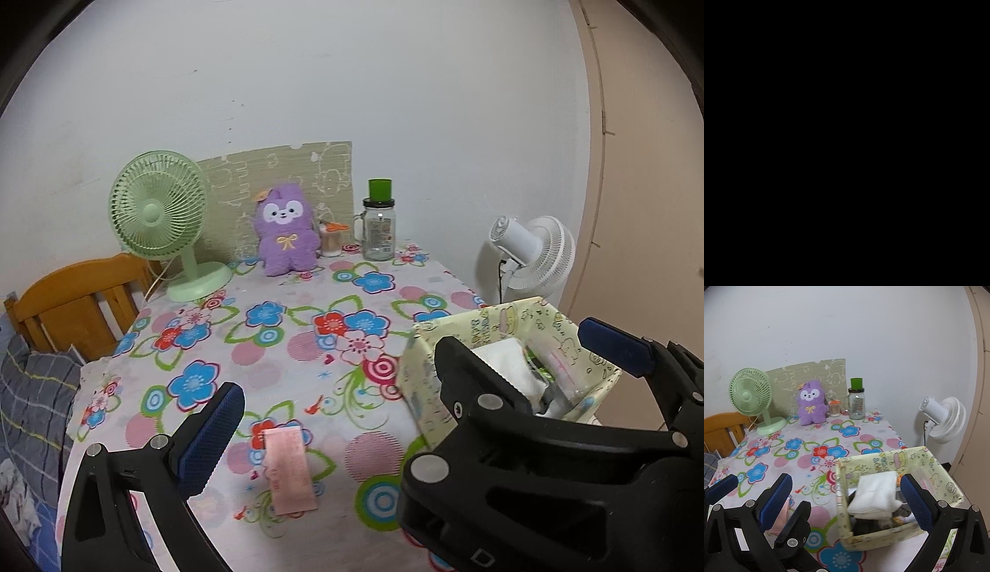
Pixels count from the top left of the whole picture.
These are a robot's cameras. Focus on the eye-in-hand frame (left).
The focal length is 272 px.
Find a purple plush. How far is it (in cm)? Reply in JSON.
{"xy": [288, 238], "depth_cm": 55.9}
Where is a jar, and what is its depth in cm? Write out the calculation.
Location: (379, 229)
Endpoints: (361, 219), (396, 219)
Span in the image = 396 - 361 = 35 px
True span: about 7.8 cm
Depth = focal length * true span / span in the image = 272 * 7.8 / 35 = 60.6 cm
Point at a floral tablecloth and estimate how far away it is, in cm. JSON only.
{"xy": [285, 326], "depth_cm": 42.4}
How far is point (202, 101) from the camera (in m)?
0.433
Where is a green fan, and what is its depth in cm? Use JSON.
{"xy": [164, 225], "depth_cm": 38.3}
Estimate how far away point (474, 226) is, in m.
0.804
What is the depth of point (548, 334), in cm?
27.2
